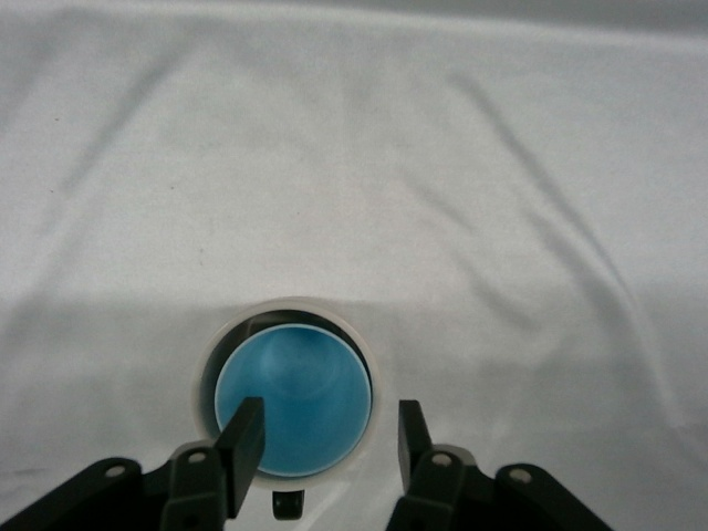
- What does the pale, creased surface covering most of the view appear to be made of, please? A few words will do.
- Smooth woven fabric
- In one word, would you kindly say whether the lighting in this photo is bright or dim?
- Dim
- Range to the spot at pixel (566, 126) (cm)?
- It's 30.7 cm away.
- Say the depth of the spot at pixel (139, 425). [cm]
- About 28.8 cm from the camera.
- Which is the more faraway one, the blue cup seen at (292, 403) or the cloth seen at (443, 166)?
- The cloth is the more distant one.
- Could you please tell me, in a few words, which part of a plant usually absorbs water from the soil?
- The roots
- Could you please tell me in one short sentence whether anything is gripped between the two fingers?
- No, the gripper's fingers are open and not gripping anything.
